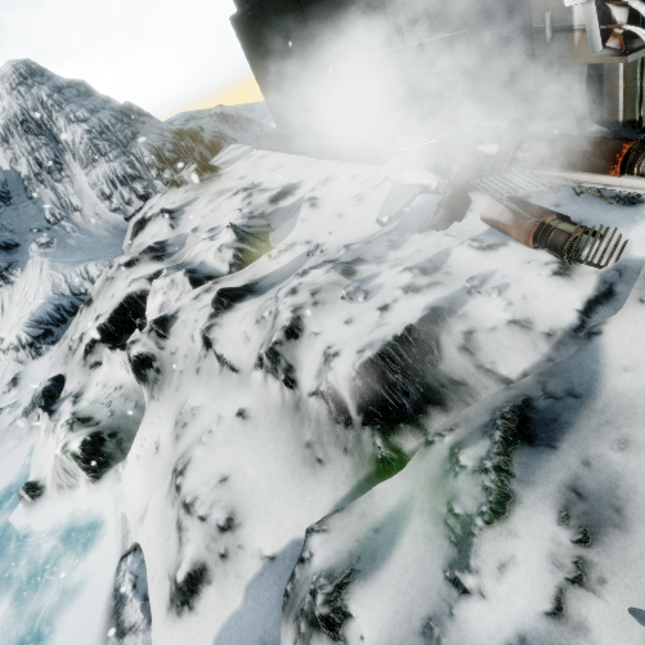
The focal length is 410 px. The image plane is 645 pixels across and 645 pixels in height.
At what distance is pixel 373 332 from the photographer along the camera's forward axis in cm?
325

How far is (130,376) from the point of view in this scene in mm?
5527

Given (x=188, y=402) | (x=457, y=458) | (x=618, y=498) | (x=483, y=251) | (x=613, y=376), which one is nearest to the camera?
(x=618, y=498)

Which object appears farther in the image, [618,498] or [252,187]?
[252,187]

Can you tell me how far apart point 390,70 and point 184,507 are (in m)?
6.39

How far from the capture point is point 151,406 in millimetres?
5161

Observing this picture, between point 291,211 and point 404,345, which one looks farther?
point 291,211

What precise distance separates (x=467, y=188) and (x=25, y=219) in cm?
1246

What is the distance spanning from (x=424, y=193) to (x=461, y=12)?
2051 millimetres

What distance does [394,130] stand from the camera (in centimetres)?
691

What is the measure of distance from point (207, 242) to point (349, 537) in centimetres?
516

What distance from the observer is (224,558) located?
127 inches

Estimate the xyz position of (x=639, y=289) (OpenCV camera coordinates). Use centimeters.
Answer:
(228, -25, 309)

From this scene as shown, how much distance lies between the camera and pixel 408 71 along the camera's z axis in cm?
585

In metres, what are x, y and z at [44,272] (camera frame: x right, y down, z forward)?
(-7.08, -1.29, 10.11)

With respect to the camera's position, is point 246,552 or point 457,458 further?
point 246,552

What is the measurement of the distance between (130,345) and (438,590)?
4493mm

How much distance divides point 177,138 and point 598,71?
11975 mm

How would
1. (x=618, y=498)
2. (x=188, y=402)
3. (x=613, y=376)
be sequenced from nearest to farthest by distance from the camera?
(x=618, y=498) < (x=613, y=376) < (x=188, y=402)

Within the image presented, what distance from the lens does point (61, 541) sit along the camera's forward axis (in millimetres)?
4865

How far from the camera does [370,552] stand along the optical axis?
8.55ft

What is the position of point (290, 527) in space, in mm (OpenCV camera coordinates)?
(-251, 1547, 3177)

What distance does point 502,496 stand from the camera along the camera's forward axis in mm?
2257
